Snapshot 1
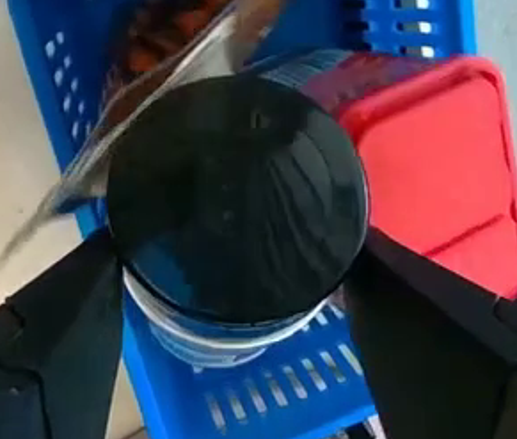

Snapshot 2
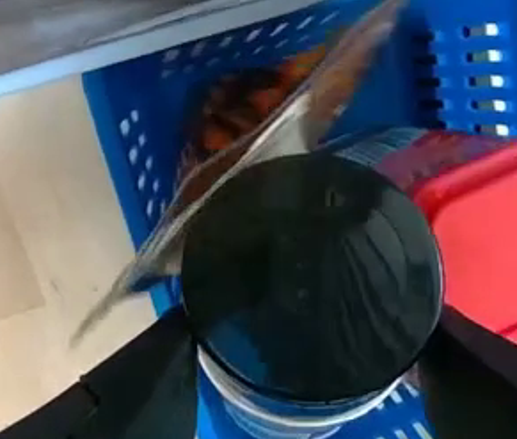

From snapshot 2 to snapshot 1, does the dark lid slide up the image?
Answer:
Yes
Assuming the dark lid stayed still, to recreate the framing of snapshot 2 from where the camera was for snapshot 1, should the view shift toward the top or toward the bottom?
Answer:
Toward the top
